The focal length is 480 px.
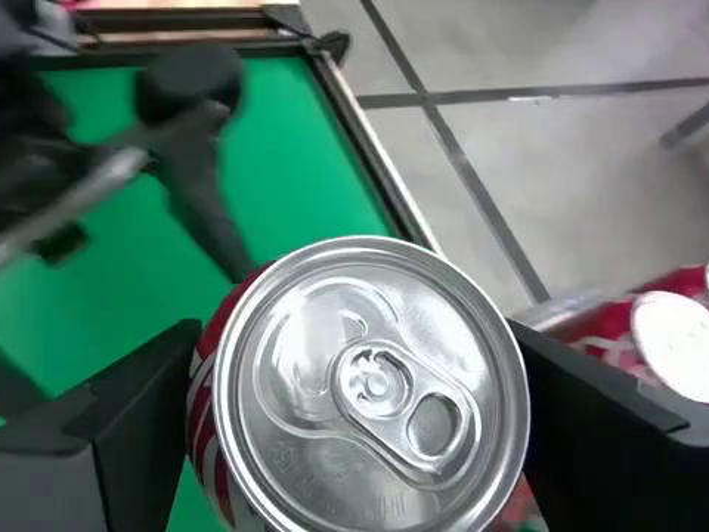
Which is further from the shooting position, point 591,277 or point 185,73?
point 591,277

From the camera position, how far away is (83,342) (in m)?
0.381

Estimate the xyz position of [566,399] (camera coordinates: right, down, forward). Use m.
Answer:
(0.035, 0.022, 0.082)

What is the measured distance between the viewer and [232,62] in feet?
0.596

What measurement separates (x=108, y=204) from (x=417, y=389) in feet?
1.473

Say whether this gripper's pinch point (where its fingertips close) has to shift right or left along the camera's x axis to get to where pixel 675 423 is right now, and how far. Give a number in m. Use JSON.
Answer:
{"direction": "right", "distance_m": 0.041}

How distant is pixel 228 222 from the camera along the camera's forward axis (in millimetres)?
178

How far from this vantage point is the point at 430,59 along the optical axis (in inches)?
89.32

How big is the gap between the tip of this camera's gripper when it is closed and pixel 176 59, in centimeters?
13.3

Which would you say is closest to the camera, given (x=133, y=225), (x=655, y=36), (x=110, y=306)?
(x=110, y=306)

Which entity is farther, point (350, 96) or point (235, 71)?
point (350, 96)

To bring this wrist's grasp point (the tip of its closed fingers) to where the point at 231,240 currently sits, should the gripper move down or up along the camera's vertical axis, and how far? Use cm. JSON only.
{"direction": "up", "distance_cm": 2.7}

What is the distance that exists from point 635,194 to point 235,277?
2.567m

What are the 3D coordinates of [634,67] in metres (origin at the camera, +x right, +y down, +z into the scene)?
(1.633, -1.166, 2.934)

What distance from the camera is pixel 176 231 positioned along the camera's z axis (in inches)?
18.10

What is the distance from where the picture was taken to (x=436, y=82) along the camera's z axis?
2.202 m

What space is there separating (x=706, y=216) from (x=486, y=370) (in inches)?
114.13

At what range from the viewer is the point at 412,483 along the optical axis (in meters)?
0.075

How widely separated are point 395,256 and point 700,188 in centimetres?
302.1

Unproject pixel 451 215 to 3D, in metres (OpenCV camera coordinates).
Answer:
(0.357, -0.192, 1.838)

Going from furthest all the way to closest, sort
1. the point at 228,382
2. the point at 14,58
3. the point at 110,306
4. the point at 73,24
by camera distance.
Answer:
the point at 73,24, the point at 110,306, the point at 14,58, the point at 228,382

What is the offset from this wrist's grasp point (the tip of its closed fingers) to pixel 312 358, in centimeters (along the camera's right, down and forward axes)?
(-0.8, -0.2, -3.0)

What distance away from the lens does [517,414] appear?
0.084 meters

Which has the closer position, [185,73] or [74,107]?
[185,73]

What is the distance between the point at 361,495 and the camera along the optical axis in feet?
0.238

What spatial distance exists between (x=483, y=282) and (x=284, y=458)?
1.733 metres
